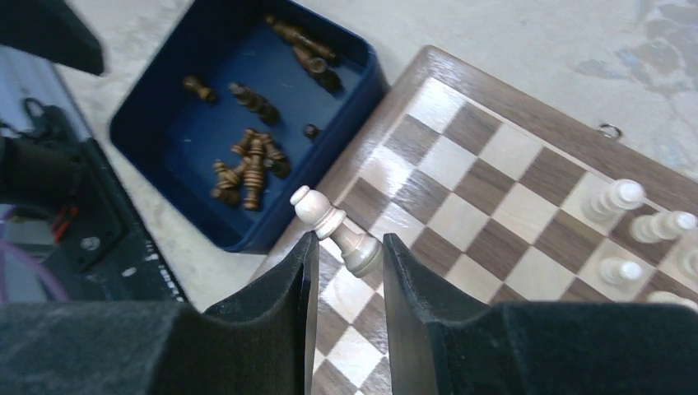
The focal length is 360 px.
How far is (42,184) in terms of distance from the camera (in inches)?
13.26

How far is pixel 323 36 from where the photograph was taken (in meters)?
0.298

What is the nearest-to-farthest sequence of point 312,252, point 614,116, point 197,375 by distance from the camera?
point 197,375, point 312,252, point 614,116

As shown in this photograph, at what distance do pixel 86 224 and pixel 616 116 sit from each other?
1.566 feet

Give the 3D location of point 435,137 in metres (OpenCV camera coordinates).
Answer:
(0.058, -0.047, 0.257)

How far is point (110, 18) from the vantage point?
421mm

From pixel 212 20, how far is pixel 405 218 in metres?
0.254

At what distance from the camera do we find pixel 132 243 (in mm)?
346

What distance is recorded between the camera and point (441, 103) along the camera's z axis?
261 mm

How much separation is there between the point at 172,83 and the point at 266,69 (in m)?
0.089

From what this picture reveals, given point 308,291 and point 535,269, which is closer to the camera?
point 308,291

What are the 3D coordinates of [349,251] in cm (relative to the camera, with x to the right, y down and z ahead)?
(-0.2, 1.9, 14.2)

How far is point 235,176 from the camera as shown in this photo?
0.313m

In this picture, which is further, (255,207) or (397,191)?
(255,207)

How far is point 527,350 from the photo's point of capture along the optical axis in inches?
1.24

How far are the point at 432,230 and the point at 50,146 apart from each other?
0.423m

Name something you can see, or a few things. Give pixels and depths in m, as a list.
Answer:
- dark blue tray [156,132]: 0.352 m
- chessboard [502,156]: 0.242 m
- pale chessman [329,218]: 0.146 m

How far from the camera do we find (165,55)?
0.314m
